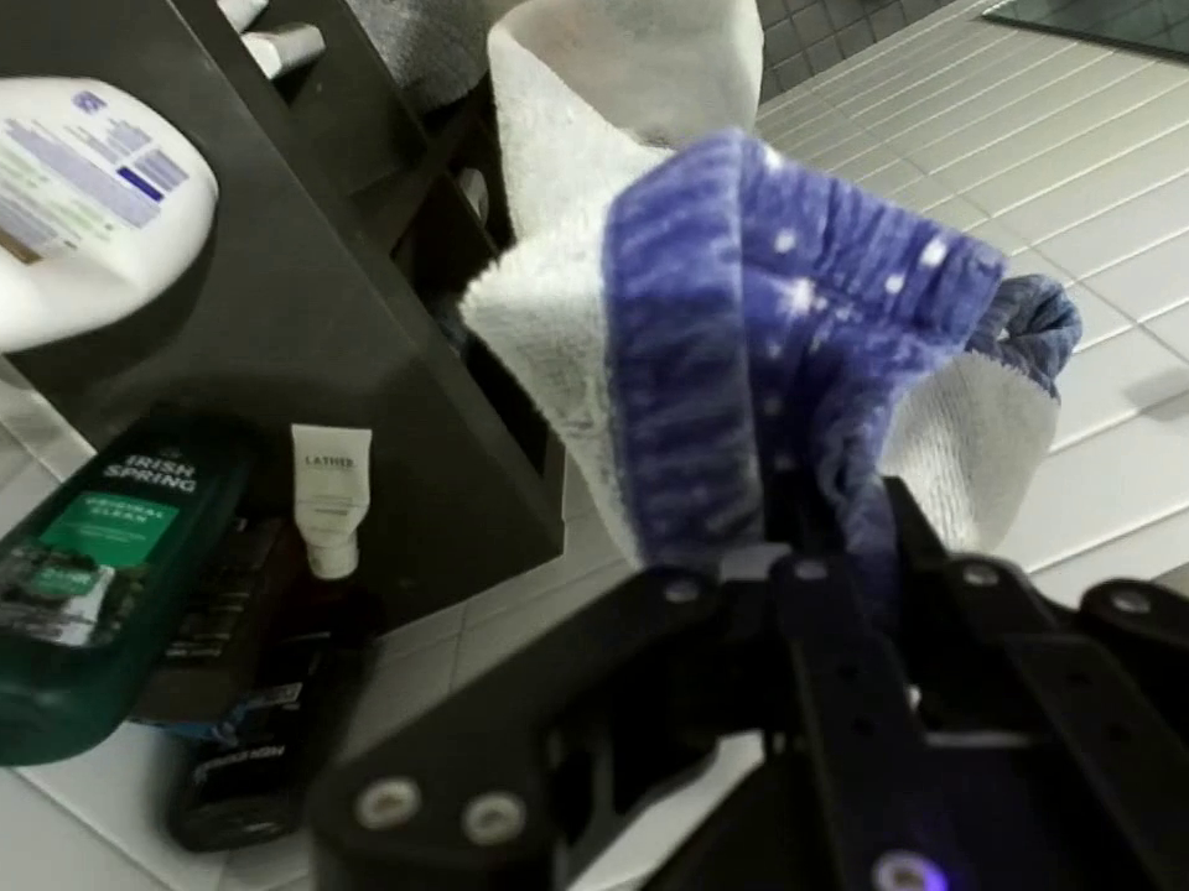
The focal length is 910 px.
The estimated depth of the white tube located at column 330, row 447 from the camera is 55.2 centimetres.
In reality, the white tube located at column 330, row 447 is 4.4 centimetres wide.
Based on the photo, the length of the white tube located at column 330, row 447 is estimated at 9.7 centimetres.
